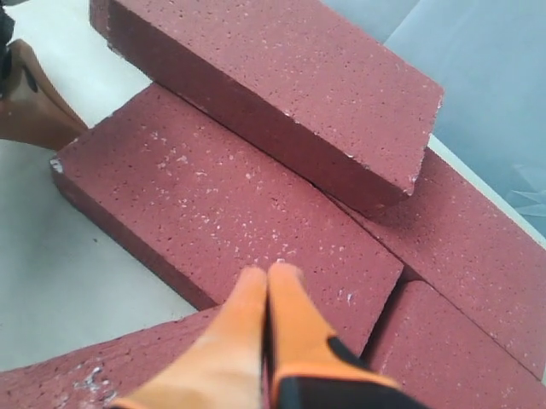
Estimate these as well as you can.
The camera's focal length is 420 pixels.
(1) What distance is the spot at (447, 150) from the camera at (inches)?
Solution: 18.2 in.
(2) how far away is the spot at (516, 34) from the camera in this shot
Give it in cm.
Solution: About 37.4 cm from the camera.
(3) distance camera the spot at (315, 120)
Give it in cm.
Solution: Depth: 27.8 cm.
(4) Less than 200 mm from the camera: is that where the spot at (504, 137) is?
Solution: No.
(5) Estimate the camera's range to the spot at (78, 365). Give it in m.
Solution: About 0.174 m from the camera.
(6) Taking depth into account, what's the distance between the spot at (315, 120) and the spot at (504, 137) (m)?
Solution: Around 0.266 m, point to point.
